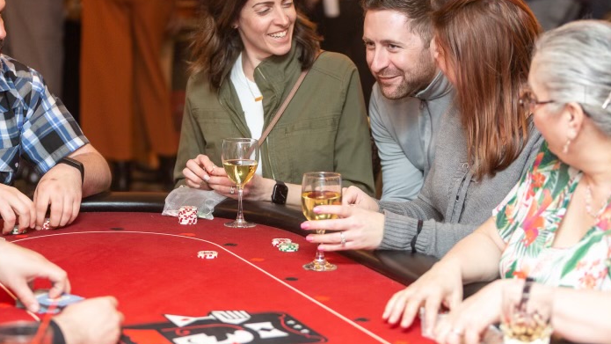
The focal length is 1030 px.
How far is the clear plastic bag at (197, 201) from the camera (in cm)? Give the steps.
Edges: (166, 196), (220, 203)
Real span ≈ 15.5 cm
Span in pixels = √((220 − 166)² + (203 − 196)²) = 54 px
Distance from the camera = focal length × real span ÷ span in pixels = 1030 × 15.5 ÷ 54 = 295.6 cm
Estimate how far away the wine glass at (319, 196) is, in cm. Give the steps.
Edges: (321, 171), (321, 271)
Real span ≈ 22.9 cm
Span in pixels = 271 − 171 = 100 px
Distance from the camera = focal length × real span ÷ span in pixels = 1030 × 22.9 ÷ 100 = 235.9 cm
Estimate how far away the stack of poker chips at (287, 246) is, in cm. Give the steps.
Edges: (271, 244), (299, 245)
Real span ≈ 6.8 cm
Span in pixels = √((299 − 271)² + (245 − 244)²) = 28 px
Distance from the camera = focal length × real span ÷ span in pixels = 1030 × 6.8 ÷ 28 = 250.1 cm
